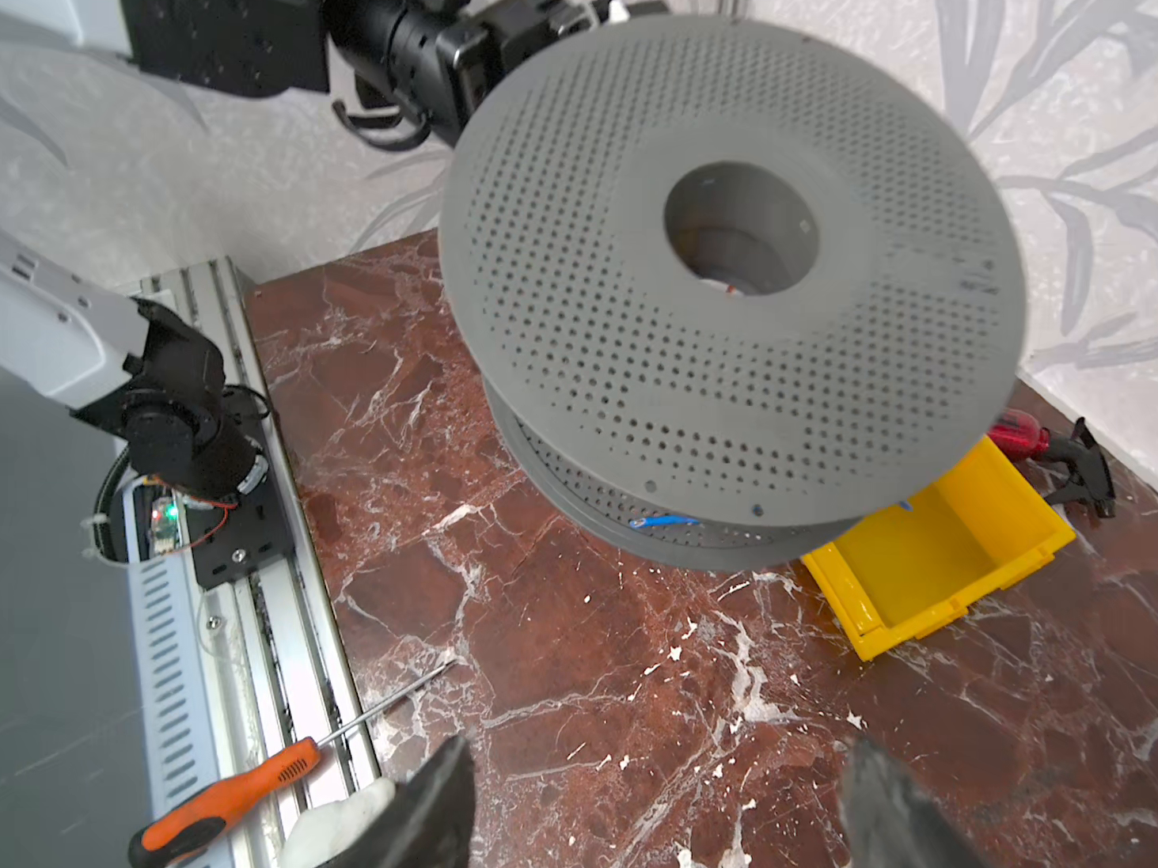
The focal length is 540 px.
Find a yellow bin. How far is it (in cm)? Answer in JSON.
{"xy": [940, 567], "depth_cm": 47.2}
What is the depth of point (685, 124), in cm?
20.1
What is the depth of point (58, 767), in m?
0.37
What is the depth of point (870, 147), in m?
0.20
